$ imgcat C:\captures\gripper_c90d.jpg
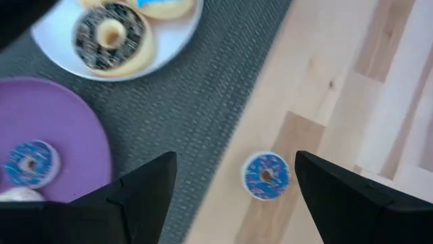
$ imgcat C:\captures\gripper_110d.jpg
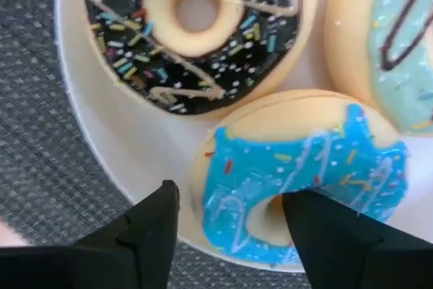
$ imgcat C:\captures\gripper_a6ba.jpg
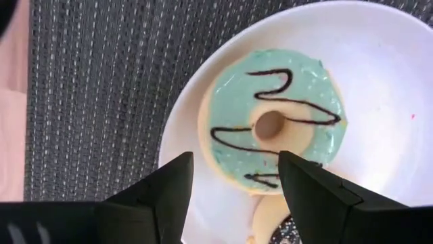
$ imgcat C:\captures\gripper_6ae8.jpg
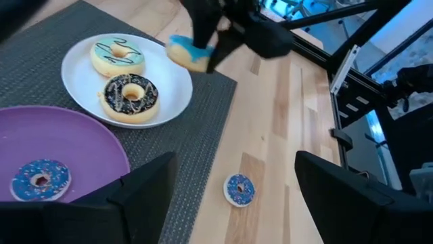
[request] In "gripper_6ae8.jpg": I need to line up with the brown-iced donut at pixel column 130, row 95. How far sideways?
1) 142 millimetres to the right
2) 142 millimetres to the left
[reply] 2
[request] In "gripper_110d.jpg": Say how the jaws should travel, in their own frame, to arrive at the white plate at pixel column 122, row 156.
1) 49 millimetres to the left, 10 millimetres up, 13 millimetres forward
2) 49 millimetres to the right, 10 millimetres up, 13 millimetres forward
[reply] 1
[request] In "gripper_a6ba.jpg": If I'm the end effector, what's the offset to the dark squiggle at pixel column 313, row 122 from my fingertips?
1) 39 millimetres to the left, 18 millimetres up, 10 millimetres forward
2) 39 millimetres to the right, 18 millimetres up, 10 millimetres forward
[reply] 2
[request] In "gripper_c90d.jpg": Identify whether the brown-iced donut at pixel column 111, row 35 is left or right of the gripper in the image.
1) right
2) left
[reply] 2
